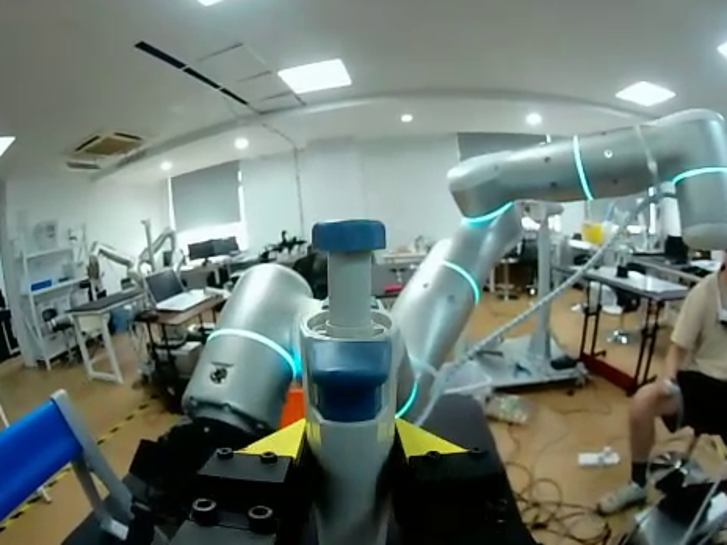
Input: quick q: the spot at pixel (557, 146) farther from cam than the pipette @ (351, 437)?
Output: Yes.
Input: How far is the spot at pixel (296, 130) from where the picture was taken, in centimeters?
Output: 423.3 cm.
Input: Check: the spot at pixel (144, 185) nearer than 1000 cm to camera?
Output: Yes.
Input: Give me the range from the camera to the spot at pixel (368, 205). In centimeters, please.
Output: 515.7 cm.
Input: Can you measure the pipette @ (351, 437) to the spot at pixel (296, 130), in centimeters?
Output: 468.3 cm.
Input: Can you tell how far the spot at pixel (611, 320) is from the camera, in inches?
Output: 117.6 in.
